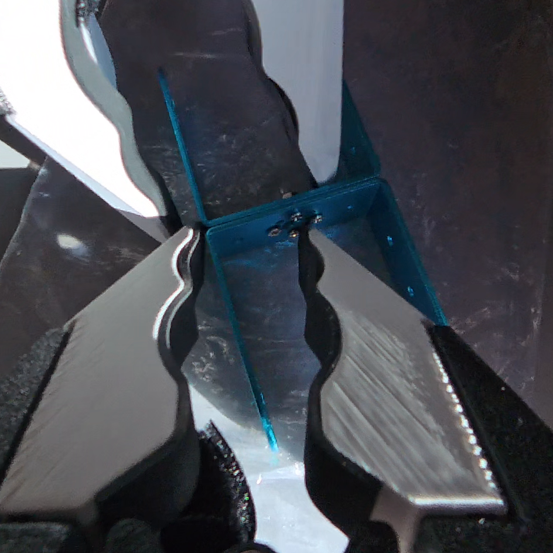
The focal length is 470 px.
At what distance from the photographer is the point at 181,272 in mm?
111

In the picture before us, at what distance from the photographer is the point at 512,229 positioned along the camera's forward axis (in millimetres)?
167

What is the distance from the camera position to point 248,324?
6.10 inches

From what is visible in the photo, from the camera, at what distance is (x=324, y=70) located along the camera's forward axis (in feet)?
0.380

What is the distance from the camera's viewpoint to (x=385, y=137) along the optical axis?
174 millimetres

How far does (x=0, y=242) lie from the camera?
0.530ft

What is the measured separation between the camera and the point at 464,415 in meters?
0.077

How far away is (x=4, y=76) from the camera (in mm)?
105

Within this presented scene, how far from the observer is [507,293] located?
0.528 feet
